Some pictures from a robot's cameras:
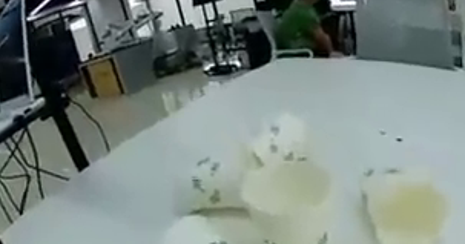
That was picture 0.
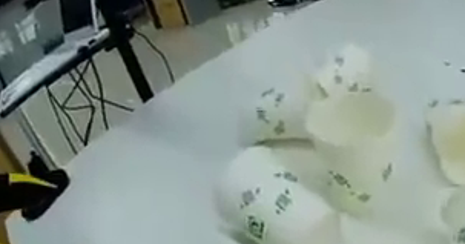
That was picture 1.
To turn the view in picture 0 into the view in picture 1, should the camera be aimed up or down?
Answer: Down.
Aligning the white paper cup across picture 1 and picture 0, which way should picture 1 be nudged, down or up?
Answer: Down.
